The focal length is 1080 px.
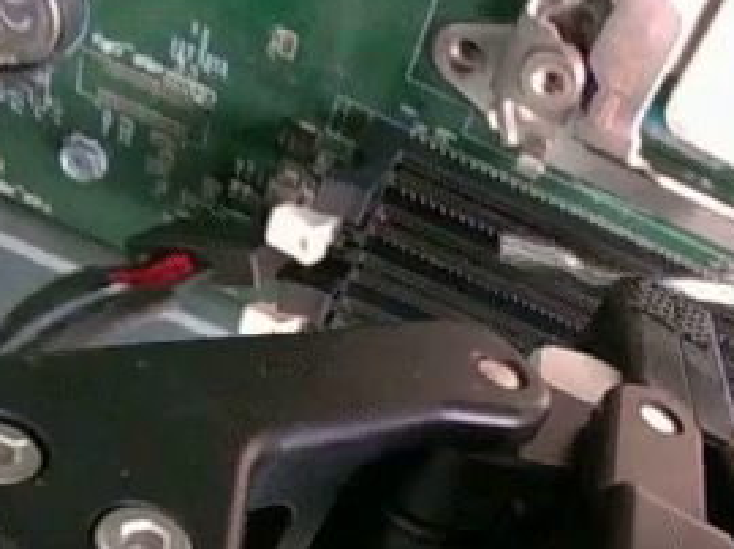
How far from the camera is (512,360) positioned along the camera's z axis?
4.56 inches

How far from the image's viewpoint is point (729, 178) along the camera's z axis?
0.152 meters

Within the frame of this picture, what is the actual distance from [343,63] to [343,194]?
0.023m

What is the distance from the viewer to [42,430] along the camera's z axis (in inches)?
3.20

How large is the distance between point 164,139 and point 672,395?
98 millimetres

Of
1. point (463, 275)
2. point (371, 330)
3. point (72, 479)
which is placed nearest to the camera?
point (72, 479)

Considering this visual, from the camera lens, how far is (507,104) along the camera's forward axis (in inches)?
6.18

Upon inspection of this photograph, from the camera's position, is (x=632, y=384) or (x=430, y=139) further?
(x=430, y=139)

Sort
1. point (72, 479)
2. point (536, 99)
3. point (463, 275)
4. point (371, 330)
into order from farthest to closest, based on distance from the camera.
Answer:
point (463, 275), point (536, 99), point (371, 330), point (72, 479)

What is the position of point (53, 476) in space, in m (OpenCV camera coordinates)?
(-0.021, 0.014, 0.077)

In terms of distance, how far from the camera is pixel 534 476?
0.357 ft

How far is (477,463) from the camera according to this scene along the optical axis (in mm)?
107

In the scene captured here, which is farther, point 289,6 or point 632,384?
point 289,6

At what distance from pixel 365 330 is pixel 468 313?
71mm

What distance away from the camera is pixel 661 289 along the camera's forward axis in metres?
0.150

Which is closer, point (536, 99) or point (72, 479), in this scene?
point (72, 479)

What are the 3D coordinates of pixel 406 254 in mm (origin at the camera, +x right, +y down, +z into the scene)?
(7, -3, 176)

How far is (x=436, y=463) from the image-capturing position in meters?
0.107

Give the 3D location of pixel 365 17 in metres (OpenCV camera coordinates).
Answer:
(0.000, -0.036, 0.162)

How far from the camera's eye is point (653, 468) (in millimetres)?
105

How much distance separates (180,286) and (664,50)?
0.076 metres
